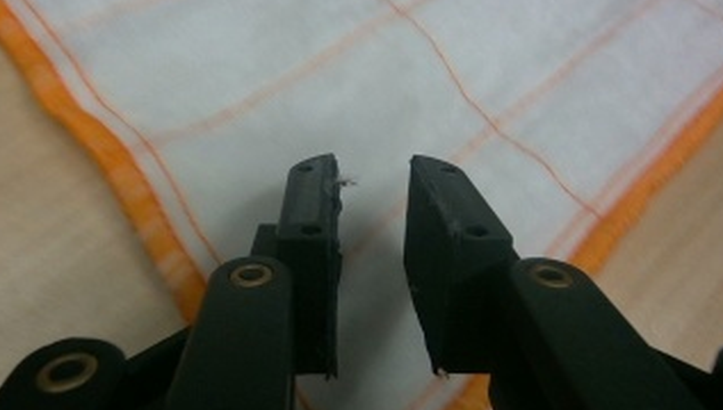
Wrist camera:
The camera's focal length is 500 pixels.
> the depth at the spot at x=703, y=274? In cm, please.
about 13.5 cm
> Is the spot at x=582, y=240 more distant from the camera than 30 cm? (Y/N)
N
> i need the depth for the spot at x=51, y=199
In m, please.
about 0.104 m
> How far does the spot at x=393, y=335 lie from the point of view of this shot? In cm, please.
about 10.9 cm
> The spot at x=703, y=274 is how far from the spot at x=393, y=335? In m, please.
about 0.086 m
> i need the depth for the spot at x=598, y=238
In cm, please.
about 13.3 cm
